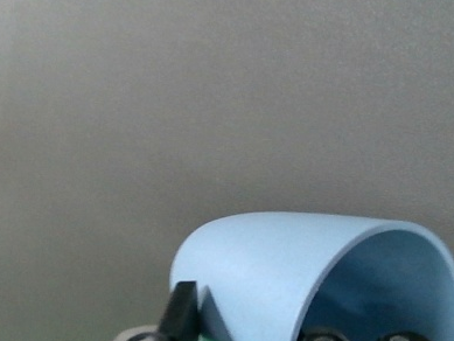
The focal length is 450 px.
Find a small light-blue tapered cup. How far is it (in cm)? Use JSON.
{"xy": [274, 273], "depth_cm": 13.2}
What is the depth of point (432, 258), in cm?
15.2
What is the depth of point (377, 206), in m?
0.199
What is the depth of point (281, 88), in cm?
23.3
